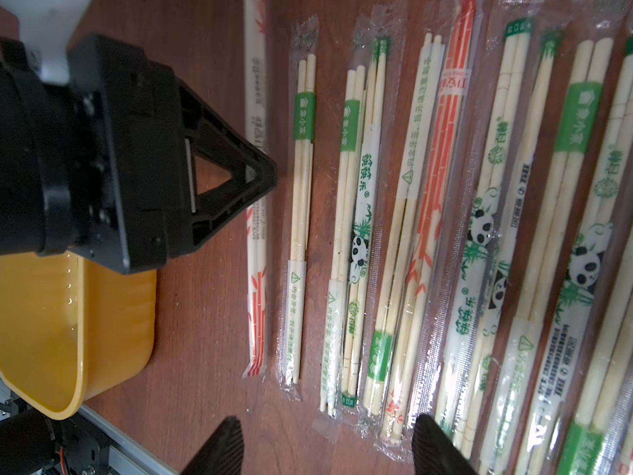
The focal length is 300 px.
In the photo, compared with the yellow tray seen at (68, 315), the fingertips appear lower.
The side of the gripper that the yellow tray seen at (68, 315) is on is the left.
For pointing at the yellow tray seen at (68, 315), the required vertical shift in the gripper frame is down.
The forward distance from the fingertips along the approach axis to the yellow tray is 198 mm.
